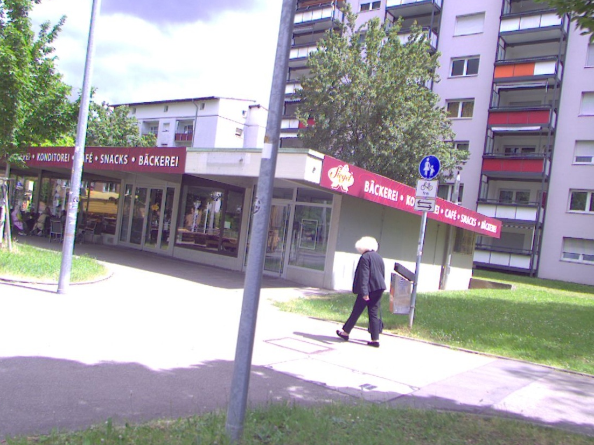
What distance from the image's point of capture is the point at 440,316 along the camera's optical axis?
11.4 meters

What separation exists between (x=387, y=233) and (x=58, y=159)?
1244 cm

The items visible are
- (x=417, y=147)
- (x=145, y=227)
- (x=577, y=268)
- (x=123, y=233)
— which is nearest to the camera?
(x=145, y=227)

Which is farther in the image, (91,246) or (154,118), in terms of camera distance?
(154,118)

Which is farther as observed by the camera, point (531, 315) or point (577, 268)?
point (577, 268)

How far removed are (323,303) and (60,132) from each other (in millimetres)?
8627

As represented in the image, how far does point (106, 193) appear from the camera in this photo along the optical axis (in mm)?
35300

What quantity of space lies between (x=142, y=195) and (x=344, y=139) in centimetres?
1221

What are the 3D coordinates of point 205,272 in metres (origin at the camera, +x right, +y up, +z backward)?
(-2.81, -1.47, -16.33)

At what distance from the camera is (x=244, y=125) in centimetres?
7088

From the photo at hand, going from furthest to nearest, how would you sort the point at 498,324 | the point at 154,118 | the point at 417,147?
the point at 154,118 > the point at 417,147 > the point at 498,324

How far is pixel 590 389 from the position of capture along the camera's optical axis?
21.0ft

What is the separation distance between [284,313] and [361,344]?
8.98ft

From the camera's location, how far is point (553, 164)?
31.7 meters

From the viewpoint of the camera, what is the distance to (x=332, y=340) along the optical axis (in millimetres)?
7955

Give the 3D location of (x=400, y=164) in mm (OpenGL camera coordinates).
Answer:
(5438, 2875, -27768)

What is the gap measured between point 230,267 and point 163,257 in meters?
3.11

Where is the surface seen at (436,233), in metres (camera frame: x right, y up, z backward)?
(5.38, -0.42, -20.41)

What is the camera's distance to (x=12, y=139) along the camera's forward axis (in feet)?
46.7

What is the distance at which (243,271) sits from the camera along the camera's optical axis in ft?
57.4

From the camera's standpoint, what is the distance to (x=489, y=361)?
24.7 ft

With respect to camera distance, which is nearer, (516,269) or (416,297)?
(416,297)

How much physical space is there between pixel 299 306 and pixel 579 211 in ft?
84.2
